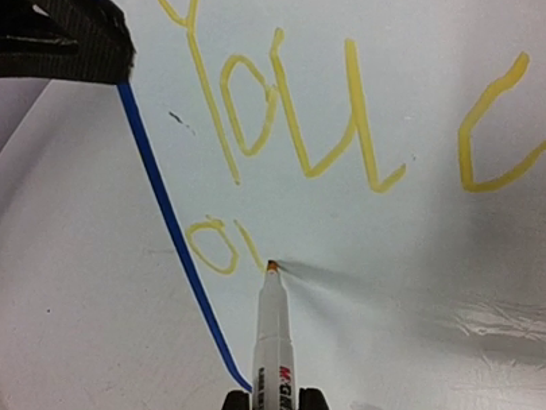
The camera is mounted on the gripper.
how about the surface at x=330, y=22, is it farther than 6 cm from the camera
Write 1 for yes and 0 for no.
1

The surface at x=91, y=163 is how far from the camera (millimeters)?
Around 401 mm

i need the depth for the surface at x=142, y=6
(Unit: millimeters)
Around 111 mm

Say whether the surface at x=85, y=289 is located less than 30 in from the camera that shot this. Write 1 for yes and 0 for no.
1

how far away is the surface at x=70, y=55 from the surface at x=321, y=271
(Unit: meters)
Around 0.098 m

